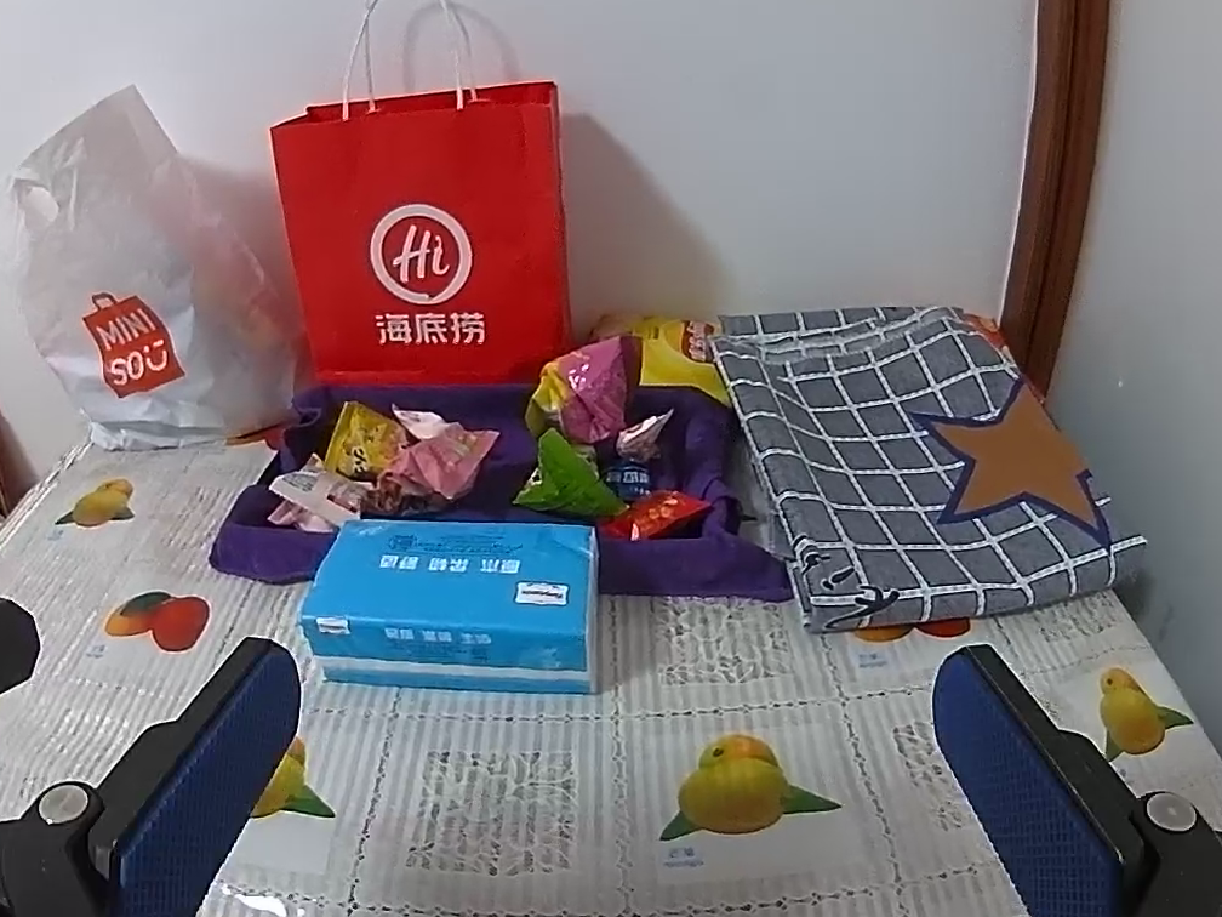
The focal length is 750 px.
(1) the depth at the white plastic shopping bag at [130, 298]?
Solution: around 0.519 m
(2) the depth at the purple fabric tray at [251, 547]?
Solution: around 0.449 m
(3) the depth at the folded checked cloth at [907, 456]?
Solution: around 0.540 m
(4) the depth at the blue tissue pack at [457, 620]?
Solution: around 0.361 m
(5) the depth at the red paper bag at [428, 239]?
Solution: around 0.559 m
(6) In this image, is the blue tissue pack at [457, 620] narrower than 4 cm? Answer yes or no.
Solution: no
